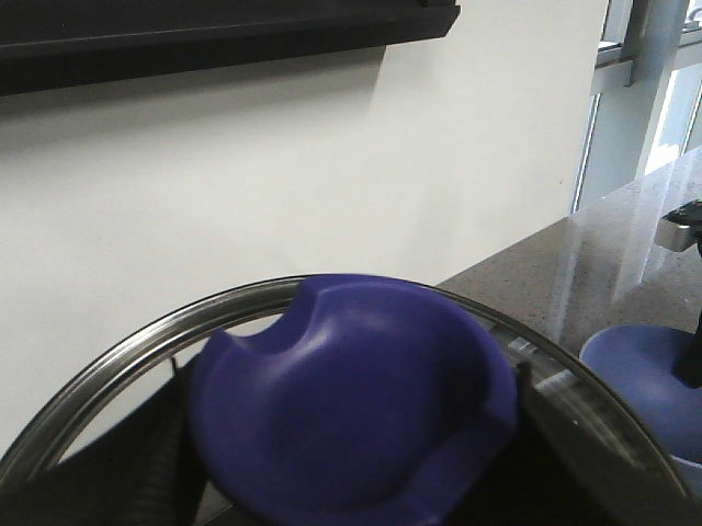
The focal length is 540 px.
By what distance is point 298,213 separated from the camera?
47.5cm

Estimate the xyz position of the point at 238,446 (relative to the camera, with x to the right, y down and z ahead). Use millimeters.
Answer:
(-20, 36, 96)

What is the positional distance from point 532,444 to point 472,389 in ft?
0.05

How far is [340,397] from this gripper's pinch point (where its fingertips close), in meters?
0.006

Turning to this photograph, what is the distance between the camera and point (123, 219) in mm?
371

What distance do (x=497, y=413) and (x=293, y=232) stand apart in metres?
0.39

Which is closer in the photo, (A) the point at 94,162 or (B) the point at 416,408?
(B) the point at 416,408

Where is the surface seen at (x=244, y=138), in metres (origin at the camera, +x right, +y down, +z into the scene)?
(-0.082, -0.078, 0.410)

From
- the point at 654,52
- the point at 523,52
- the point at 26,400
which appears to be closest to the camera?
the point at 26,400

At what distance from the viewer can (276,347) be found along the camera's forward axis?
0.11 metres

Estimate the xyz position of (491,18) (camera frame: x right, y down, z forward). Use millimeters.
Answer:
(141, -224, 547)

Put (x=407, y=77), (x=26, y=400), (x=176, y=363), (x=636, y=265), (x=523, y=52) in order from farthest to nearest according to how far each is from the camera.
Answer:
(x=636, y=265)
(x=523, y=52)
(x=407, y=77)
(x=26, y=400)
(x=176, y=363)

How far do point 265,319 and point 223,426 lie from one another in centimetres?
10.8

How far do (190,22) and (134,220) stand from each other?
0.489 ft

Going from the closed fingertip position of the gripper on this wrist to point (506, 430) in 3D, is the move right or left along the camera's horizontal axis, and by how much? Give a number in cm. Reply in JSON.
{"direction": "right", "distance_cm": 2.8}

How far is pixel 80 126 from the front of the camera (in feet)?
1.08

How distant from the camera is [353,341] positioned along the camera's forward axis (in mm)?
119

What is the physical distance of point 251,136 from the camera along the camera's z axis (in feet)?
1.36

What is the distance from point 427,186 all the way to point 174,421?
1.647 feet

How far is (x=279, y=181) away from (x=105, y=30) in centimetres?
20.0

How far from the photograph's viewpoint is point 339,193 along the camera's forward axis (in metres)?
0.50

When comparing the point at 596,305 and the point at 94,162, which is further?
the point at 596,305

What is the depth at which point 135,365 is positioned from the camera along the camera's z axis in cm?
17.0

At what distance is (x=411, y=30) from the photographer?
398 mm

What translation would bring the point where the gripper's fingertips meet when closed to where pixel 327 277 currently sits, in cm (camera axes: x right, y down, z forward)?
(-0.5, -2.4, 1.1)

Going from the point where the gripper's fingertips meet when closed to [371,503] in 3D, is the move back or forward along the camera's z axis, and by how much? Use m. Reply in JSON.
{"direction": "back", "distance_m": 0.018}
